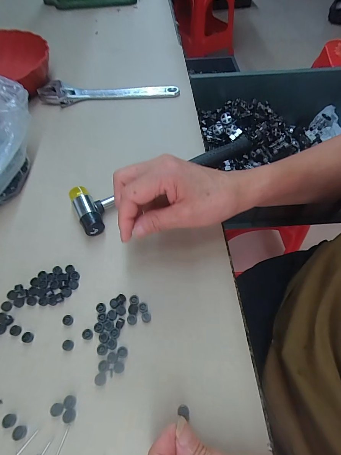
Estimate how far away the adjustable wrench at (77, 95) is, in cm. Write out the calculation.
Opposite edges: (37, 90), (177, 96)
True span across the view ~ 24.6 cm
Span in the image = sqrt((177 - 37)**2 + (96 - 90)**2) = 140 px
Focal length ~ 260 px
Depth = focal length * true span / span in the image = 260 * 24.6 / 140 = 45.7 cm
